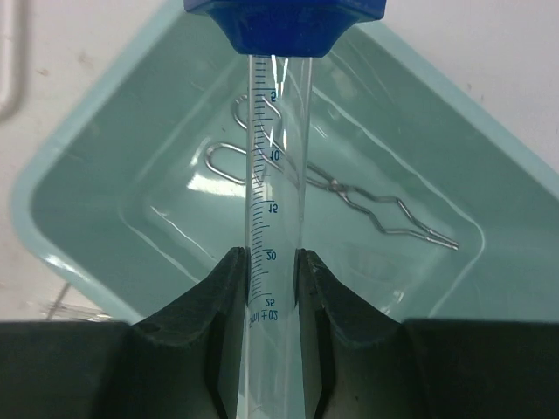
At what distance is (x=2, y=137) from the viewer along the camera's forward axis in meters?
0.34

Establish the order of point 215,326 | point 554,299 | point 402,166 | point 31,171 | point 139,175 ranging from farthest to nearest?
point 402,166
point 139,175
point 554,299
point 31,171
point 215,326

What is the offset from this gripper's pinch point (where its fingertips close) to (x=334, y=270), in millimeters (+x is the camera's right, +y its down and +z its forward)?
(53, 38, 200)

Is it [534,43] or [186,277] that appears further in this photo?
[534,43]

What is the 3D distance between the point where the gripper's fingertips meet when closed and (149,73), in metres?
0.14

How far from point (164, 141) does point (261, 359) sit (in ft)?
0.77

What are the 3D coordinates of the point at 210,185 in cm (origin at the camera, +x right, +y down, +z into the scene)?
(-6.3, -2.2, 34.4)

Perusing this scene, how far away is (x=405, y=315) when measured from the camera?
1.152 ft

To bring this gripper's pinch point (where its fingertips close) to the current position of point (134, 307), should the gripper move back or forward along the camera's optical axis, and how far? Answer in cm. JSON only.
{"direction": "forward", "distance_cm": 5.0}

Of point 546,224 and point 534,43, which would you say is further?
point 534,43

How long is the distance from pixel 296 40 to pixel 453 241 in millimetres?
302

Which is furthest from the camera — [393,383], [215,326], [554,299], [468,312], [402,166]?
[402,166]

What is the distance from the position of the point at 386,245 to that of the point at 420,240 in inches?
1.28

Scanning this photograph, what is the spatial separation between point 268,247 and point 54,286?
29.0cm

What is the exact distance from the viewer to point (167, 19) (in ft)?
0.65

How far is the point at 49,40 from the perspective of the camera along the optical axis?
0.34 m

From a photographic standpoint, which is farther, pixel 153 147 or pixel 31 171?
pixel 153 147

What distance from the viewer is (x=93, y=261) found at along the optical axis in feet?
0.69

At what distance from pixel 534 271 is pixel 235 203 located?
23.5cm

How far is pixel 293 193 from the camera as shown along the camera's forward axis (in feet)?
0.44

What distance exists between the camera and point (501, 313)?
0.25 metres

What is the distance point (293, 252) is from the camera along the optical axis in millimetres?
137

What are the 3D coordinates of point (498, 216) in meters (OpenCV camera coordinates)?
(0.162, 0.005, 0.279)

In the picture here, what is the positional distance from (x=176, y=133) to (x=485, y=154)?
9.28 inches

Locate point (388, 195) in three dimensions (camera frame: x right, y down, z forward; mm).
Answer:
(100, -13, 350)

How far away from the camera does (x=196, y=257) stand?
0.34 metres

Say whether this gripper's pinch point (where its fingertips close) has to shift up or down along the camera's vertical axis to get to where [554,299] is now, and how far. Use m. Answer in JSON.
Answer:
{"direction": "down", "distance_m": 0.036}
